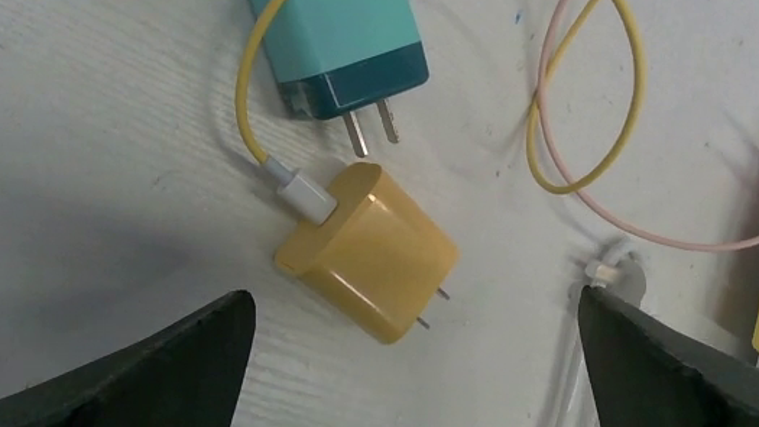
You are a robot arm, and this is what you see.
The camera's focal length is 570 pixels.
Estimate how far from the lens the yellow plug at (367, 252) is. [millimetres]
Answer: That's 168 mm.
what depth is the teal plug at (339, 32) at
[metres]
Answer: The camera is 0.155 m from the teal plug at (339, 32).
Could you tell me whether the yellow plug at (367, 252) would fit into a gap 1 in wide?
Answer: no
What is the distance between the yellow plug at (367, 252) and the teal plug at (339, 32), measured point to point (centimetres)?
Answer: ~6.3 cm
